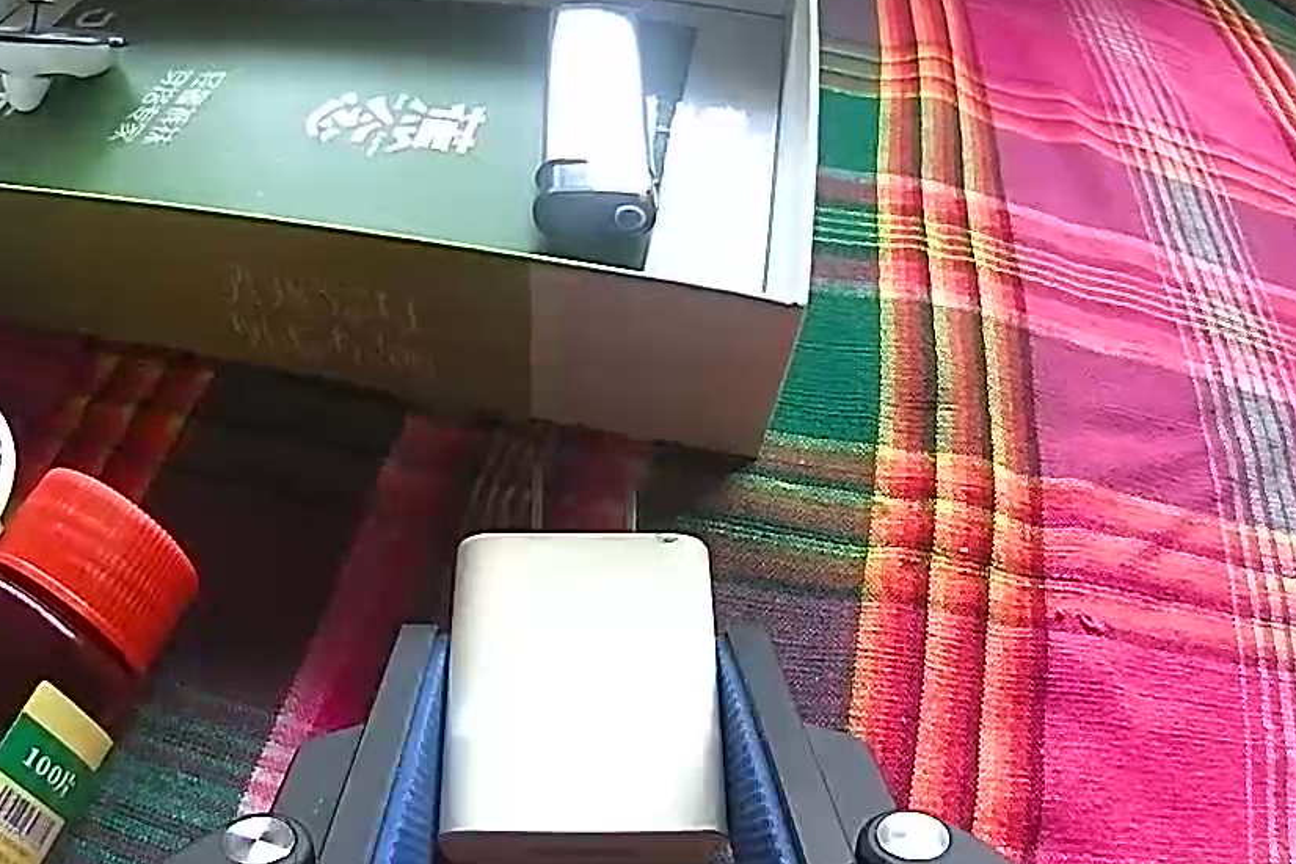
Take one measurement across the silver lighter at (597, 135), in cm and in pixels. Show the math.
Physical span ≈ 2.0 cm
Endpoints: (546, 130), (649, 141)
Apparent span = √((649 - 546)² + (141 - 130)²) = 104 px
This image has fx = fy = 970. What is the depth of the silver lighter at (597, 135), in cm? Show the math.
Distance from the camera = focal length × physical span / apparent span = 970 × 2.0 / 104 = 18.7 cm
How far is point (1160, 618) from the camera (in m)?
0.134
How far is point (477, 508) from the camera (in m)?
0.146
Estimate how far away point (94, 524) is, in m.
0.112
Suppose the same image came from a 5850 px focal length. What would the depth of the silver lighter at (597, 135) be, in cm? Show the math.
Distance from the camera = focal length × physical span / apparent span = 5850 × 2.0 / 104 = 112.5 cm
